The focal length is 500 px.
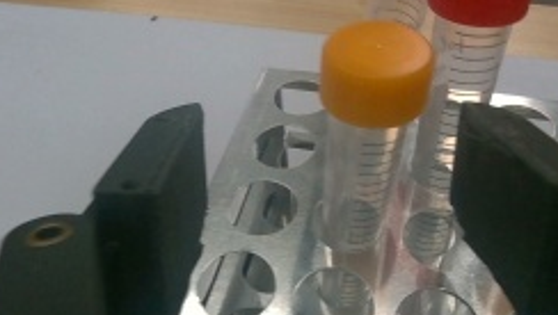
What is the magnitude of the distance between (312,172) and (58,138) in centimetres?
17.8

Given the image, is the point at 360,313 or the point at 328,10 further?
the point at 328,10

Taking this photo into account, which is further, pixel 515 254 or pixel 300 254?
pixel 300 254

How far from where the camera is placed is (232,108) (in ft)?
0.903

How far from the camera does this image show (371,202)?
11.1 cm

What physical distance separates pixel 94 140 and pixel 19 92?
0.071 meters

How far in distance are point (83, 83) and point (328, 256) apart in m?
0.230

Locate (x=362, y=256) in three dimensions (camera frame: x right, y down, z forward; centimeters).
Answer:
(2.1, 2.4, 12.2)

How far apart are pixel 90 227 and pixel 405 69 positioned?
5.7 centimetres

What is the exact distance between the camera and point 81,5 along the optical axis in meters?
0.408

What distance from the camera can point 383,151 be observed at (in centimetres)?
9.8

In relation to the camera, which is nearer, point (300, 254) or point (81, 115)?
point (300, 254)

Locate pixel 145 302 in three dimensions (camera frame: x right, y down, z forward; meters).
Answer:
(-0.021, 0.023, 0.078)

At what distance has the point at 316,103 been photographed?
0.172m

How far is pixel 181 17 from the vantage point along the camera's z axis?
1.265 ft

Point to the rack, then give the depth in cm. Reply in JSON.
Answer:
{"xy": [268, 156], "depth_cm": 15.2}

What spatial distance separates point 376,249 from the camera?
0.123 metres

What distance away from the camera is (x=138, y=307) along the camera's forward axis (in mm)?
79
